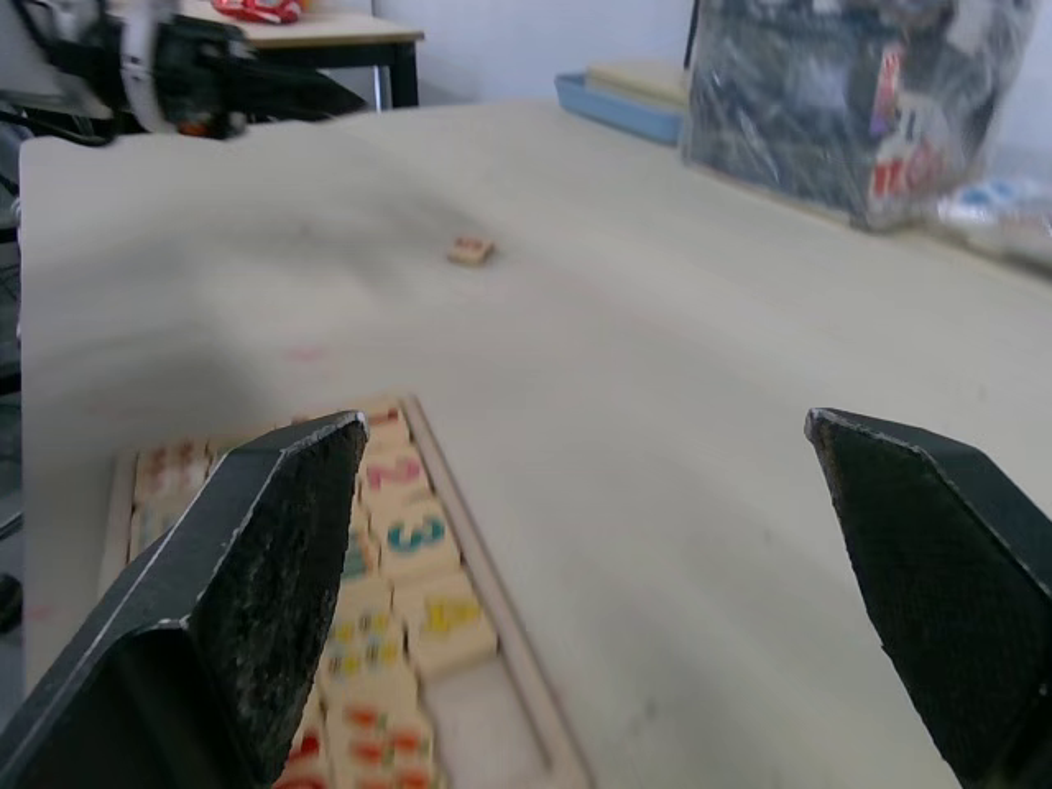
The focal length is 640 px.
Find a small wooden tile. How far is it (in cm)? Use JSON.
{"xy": [451, 628], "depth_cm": 20.8}
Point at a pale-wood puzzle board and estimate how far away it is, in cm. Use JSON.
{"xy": [433, 694], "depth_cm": 19.2}
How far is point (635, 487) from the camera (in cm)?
26.8
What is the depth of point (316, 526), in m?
0.08
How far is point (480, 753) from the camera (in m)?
0.18
